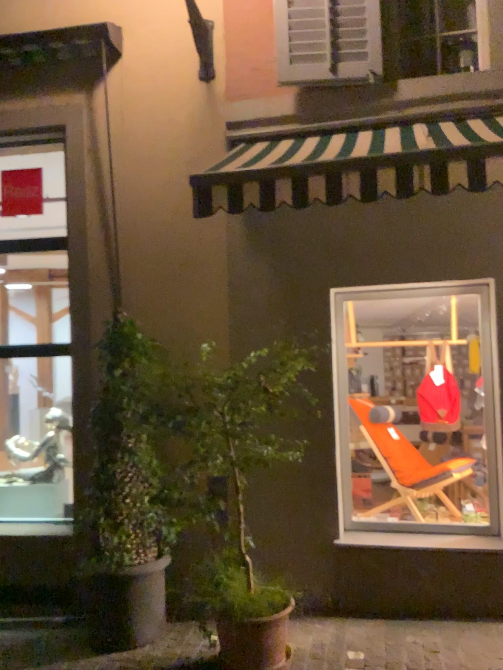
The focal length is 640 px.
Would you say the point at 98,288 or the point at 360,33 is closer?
the point at 360,33

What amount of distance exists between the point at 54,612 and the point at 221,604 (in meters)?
1.73

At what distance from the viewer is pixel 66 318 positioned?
16.3 ft

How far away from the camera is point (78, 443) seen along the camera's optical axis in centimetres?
477

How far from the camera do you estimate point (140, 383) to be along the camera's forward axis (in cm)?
379

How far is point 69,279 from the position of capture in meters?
4.87

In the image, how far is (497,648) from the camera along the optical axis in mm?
3626

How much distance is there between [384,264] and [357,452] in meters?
1.40

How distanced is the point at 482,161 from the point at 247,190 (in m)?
1.15

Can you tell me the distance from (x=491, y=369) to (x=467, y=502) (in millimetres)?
960

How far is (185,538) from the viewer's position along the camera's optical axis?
370 cm

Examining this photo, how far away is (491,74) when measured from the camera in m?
4.47

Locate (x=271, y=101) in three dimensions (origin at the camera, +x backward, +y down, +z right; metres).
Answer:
(-4.61, -1.67, 0.14)

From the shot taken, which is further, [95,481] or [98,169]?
[98,169]

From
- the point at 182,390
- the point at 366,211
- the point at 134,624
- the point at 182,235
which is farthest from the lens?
the point at 182,235

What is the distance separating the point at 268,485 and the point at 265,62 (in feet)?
9.94

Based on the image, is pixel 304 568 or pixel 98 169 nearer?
pixel 304 568

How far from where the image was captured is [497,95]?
428cm

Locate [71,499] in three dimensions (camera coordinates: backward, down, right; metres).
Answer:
(-4.77, 1.23, -1.34)

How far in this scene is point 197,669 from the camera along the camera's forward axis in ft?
11.9

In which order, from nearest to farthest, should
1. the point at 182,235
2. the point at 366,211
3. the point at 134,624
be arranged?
the point at 134,624
the point at 366,211
the point at 182,235

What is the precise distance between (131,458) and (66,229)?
1.96m

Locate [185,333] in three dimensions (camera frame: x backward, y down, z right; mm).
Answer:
(-4681, -11, -484)
